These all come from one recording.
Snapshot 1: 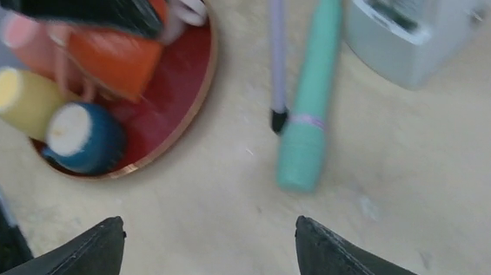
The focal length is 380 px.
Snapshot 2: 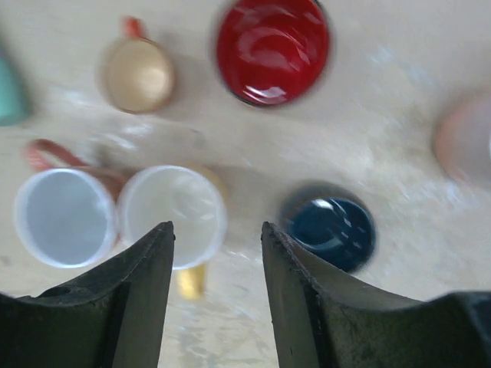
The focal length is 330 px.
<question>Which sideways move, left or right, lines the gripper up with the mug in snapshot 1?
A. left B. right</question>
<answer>A</answer>
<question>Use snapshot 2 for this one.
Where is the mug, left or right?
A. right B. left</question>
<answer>B</answer>
